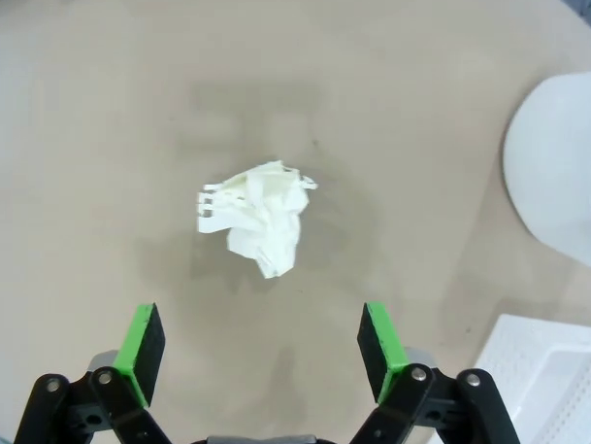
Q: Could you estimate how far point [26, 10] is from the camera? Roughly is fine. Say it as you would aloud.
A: Seventeen centimetres
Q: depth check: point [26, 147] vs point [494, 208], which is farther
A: Point [494, 208]
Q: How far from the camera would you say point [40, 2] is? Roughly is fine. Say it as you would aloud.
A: Seventeen centimetres
